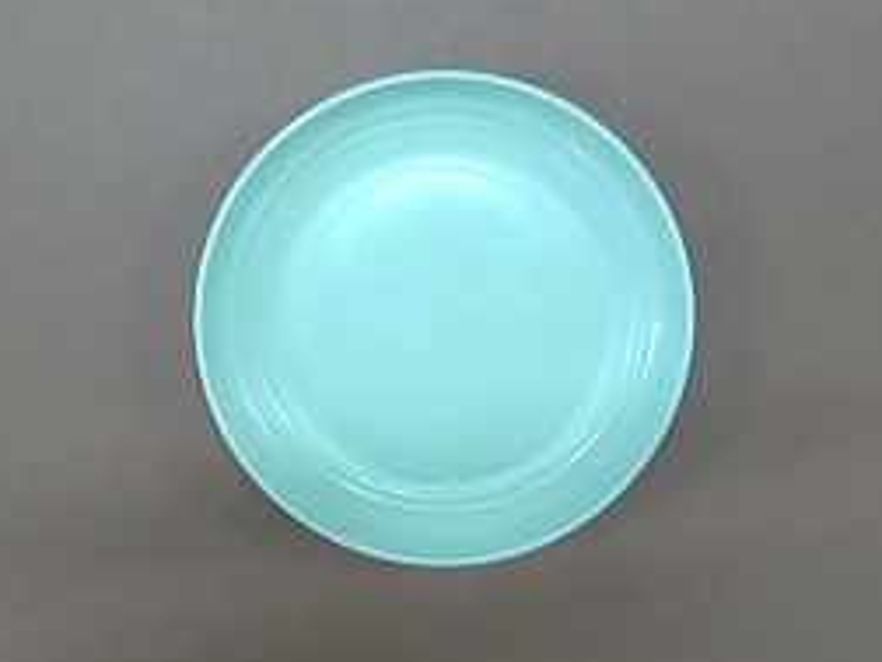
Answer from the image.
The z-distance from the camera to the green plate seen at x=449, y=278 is 55.5 centimetres.
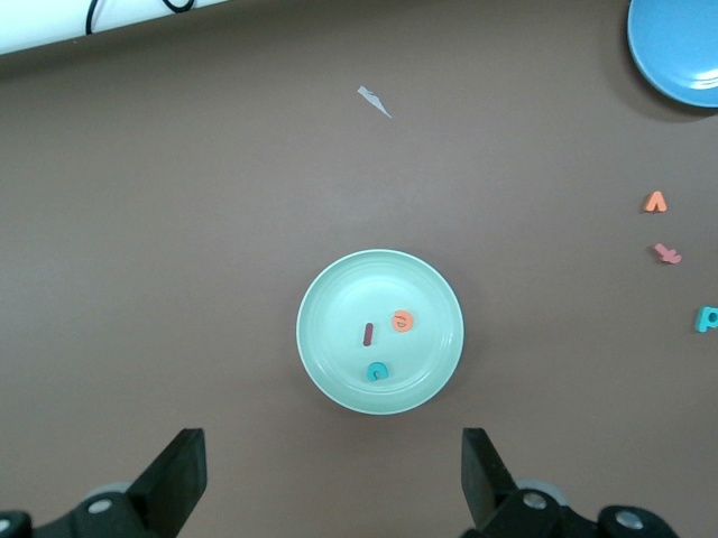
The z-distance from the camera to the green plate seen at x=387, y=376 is 53.4 centimetres.
